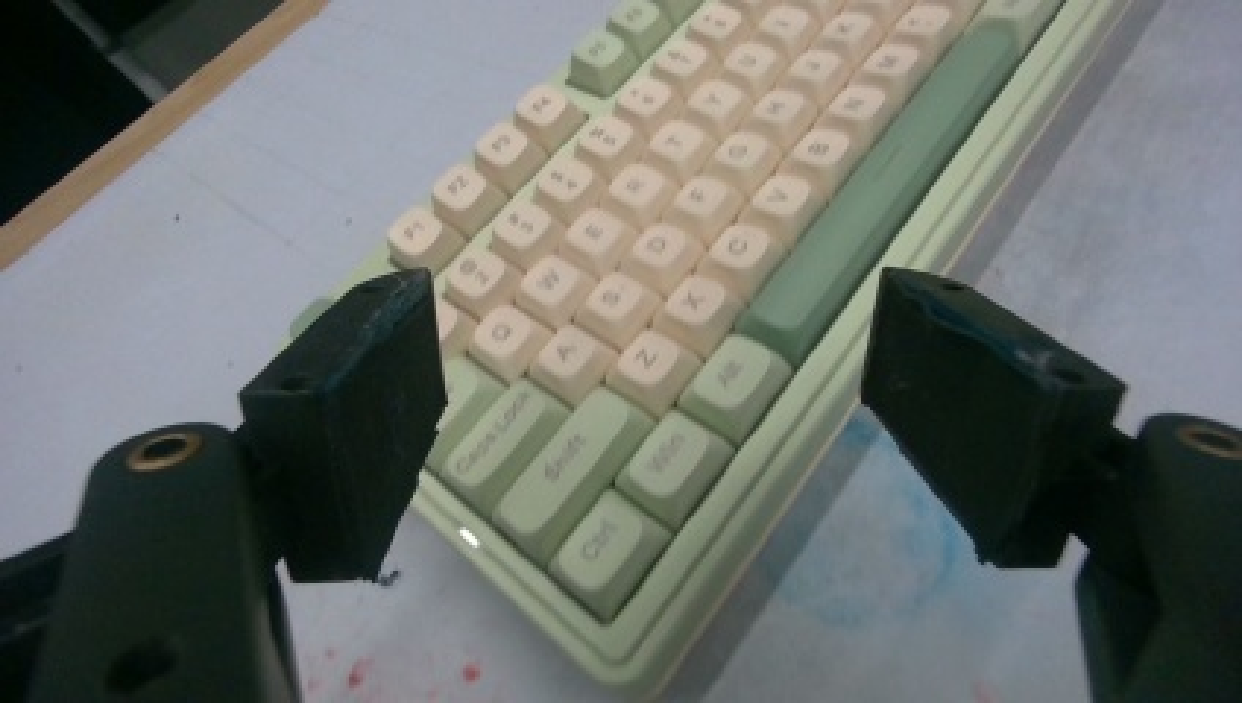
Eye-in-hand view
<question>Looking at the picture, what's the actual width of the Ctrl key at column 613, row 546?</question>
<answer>My estimate is 2.1 centimeters.</answer>
